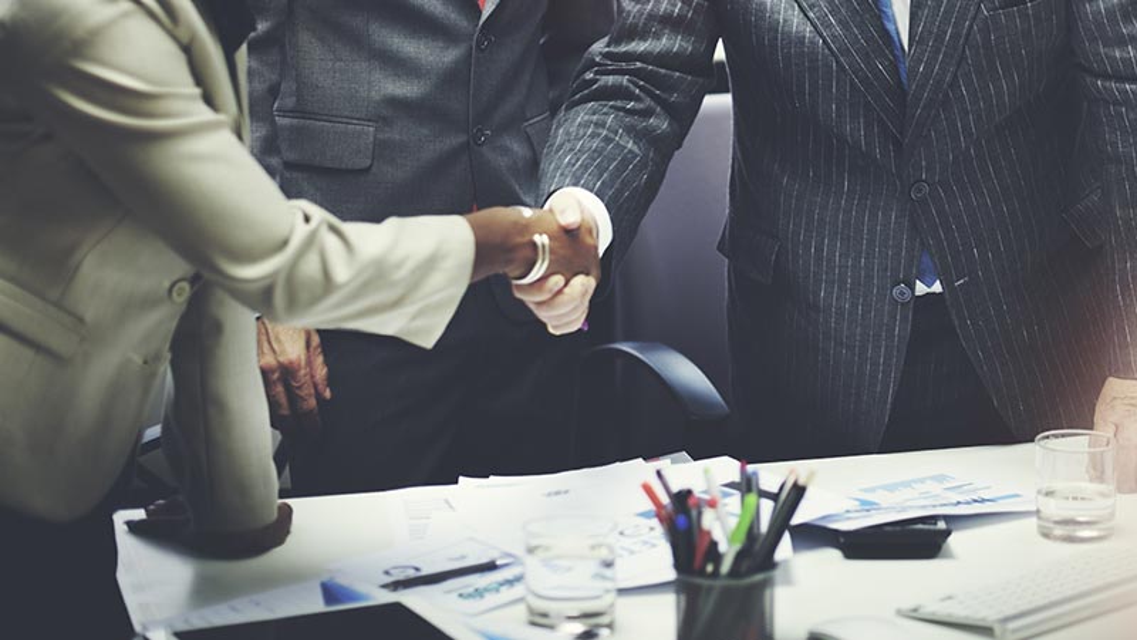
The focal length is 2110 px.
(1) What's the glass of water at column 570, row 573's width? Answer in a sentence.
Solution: The glass of water at column 570, row 573 measures 8 cm across.
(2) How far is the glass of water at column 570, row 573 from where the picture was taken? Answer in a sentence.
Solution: The glass of water at column 570, row 573 appears at a camera distance of 196 cm.
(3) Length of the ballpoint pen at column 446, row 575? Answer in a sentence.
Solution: The physical length of the ballpoint pen at column 446, row 575 comes to roughly 13 cm.
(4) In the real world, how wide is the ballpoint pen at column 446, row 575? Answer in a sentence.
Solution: In reality, the ballpoint pen at column 446, row 575 is 1 cm wide.
